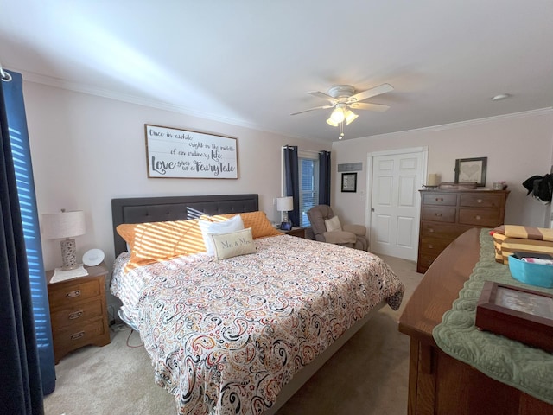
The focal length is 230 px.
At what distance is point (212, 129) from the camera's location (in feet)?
10.5

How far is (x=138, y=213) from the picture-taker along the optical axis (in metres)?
2.57

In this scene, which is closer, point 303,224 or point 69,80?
point 69,80

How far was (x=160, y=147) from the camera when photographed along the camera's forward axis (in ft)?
8.95

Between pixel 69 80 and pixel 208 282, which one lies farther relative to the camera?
pixel 69 80

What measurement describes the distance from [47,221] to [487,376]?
2695mm

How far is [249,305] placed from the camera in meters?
1.38

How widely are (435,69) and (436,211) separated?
2233 mm

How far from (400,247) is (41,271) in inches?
192

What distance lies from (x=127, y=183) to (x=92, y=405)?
6.25 feet

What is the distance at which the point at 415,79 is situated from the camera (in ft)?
6.99

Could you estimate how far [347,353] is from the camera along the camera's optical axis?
2.03m

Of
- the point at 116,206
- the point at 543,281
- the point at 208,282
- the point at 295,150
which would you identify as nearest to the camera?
the point at 543,281

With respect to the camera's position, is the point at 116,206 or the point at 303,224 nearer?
the point at 116,206

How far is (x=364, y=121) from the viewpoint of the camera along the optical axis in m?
3.51

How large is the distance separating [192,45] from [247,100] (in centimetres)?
106

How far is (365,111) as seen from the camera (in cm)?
305

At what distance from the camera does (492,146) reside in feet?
11.0

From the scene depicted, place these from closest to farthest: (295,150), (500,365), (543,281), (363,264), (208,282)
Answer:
(500,365)
(543,281)
(208,282)
(363,264)
(295,150)

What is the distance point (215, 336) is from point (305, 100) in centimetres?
245

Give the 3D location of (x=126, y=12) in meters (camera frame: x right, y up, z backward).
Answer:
(-0.83, 1.08, -1.30)

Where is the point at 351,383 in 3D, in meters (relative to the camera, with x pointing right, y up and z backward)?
(0.55, -1.29, -1.71)

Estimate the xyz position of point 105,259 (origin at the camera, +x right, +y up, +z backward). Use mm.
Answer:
(-1784, -547, -2451)
